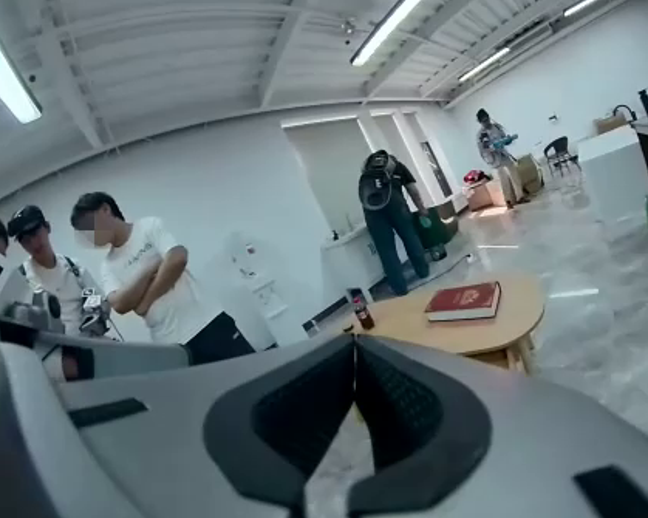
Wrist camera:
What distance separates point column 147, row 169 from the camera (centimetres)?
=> Approximately 216 centimetres.
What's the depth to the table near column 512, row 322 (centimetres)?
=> It's roughly 61 centimetres from the lens.
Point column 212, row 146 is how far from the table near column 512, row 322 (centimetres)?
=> I get 308 centimetres.
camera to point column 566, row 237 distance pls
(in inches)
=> Its depth is about 55 inches.
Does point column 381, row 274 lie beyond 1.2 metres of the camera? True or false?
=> true
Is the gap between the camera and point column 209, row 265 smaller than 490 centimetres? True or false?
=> true
